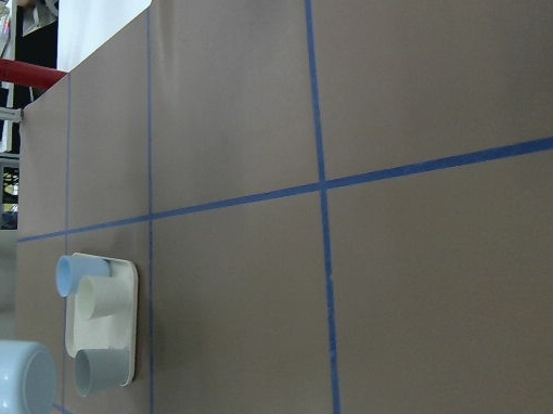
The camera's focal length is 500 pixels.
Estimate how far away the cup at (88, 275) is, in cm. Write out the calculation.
Physical span ≈ 10.0 cm
Endpoints: (56, 275), (108, 275)
Apparent span = 108 - 56 = 52 px
Distance from the camera = focal length * physical span / apparent span = 500 * 10.0 / 52 = 96.2 cm
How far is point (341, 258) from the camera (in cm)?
54.4
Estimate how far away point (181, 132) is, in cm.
81.8
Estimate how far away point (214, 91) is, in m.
0.755
